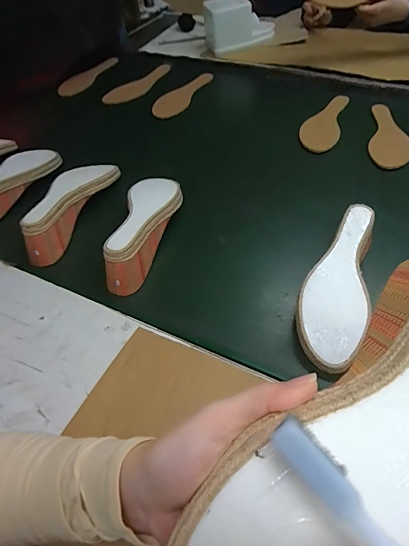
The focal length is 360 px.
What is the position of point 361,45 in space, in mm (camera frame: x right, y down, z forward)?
(419, -604, 963)

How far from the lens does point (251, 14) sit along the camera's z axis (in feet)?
3.221

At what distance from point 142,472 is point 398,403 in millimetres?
130

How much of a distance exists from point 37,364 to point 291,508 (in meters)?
0.383

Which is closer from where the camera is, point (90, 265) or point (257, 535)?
point (257, 535)

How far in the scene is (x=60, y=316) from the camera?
1.622 feet

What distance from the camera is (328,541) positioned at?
0.148 metres

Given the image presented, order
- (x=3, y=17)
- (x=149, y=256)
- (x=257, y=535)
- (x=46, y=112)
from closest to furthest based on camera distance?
(x=257, y=535), (x=149, y=256), (x=3, y=17), (x=46, y=112)

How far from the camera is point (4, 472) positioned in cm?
25.1

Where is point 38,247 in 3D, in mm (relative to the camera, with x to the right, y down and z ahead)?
(-256, -38, 574)

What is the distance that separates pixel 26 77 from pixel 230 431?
1.153 m

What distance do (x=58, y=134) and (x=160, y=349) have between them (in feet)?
2.609

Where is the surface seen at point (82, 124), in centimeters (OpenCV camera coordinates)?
(-32.3, -39.6, 99.7)

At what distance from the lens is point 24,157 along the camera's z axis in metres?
0.757

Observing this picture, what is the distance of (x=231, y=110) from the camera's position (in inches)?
35.38

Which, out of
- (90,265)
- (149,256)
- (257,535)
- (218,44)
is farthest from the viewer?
(218,44)

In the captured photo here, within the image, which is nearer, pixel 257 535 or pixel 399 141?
pixel 257 535

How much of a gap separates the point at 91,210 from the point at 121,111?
1.304ft

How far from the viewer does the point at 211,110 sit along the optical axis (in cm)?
90.1

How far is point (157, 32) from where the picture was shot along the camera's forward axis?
1184 millimetres

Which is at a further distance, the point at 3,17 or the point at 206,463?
the point at 3,17

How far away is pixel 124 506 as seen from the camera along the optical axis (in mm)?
190

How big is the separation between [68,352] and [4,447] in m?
0.187
